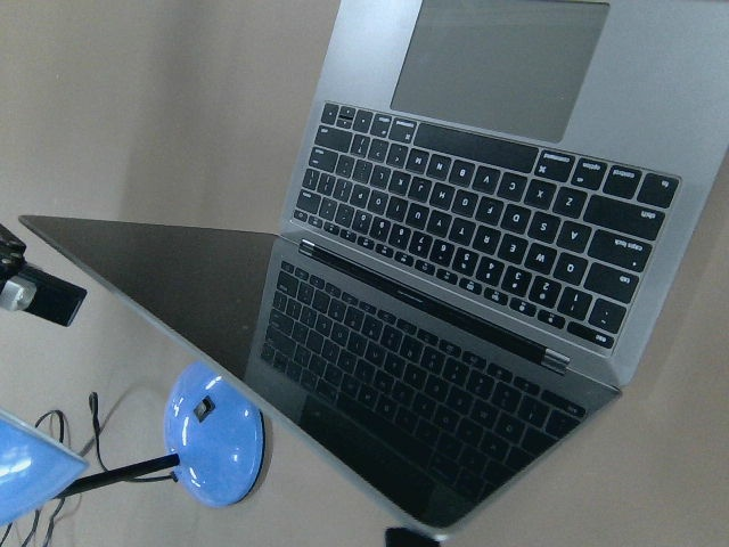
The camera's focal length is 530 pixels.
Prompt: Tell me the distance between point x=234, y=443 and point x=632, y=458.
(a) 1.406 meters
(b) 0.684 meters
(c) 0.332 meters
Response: (c)

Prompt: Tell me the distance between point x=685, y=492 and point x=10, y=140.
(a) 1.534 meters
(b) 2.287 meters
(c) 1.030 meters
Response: (c)

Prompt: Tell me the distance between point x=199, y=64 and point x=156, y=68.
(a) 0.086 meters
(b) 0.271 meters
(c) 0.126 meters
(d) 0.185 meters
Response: (a)

